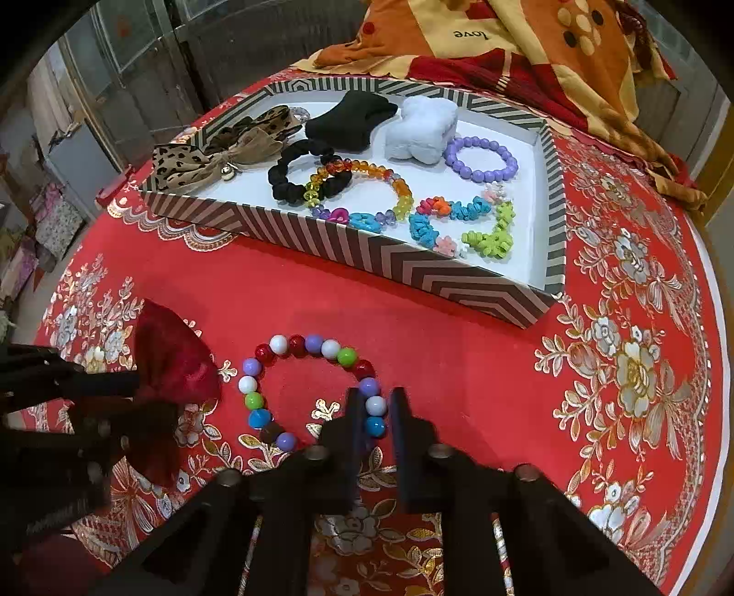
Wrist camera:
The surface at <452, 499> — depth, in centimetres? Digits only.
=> 6.0
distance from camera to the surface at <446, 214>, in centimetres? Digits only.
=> 16.9
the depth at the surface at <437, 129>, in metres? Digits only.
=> 0.168
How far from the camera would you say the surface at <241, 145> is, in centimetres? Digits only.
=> 19.7
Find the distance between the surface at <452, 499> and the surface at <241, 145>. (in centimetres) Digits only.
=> 28.2
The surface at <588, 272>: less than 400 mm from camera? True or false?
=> true
